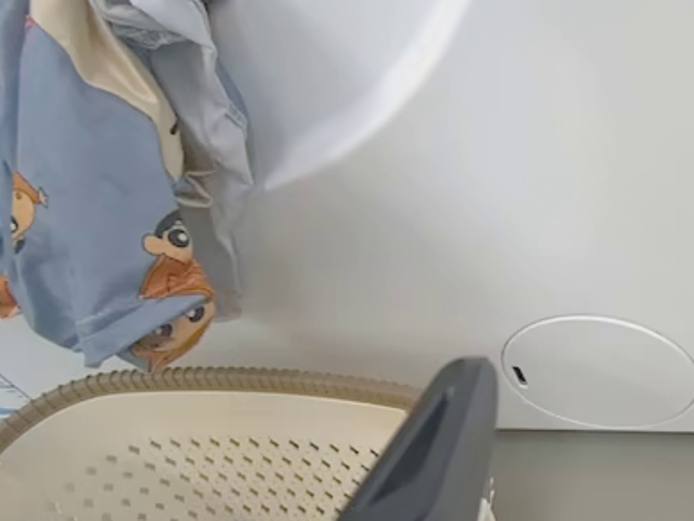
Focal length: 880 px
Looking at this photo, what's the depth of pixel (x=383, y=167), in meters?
Around 0.38m.

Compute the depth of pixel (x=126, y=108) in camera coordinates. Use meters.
0.36m, roughly.

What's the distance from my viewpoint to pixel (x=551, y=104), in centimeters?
I'd say 33cm.

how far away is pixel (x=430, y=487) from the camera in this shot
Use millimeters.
Depth: 88mm.

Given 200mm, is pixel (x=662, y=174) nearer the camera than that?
No.

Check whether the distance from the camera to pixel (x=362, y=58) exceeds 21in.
No.

